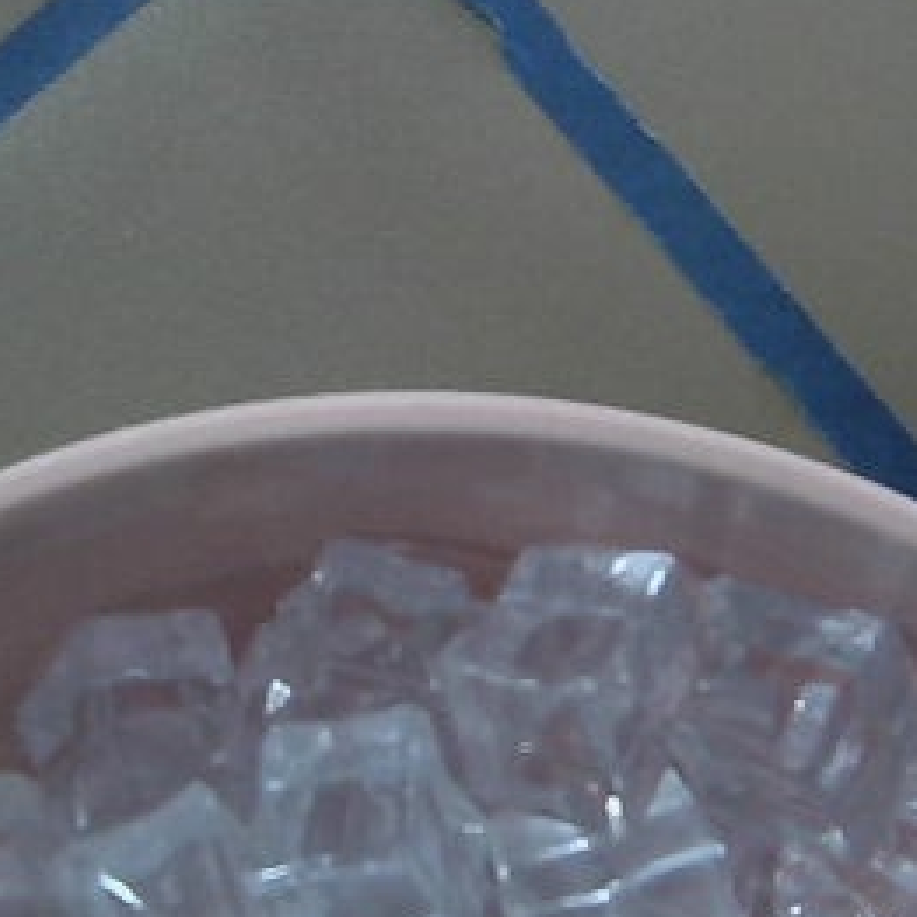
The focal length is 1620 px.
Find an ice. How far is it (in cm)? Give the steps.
Position in the image: (369, 838)
Opposite edges: (264, 873), (484, 833)
Apparent size = √((484 − 264)² + (873 − 833)²) = 224 px
Real size ≈ 2.5 cm
Distance = focal length × real size / apparent size = 1620 × 2.5 / 224 = 18.1 cm
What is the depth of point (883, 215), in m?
0.232
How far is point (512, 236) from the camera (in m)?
0.237
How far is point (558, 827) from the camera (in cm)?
17.6
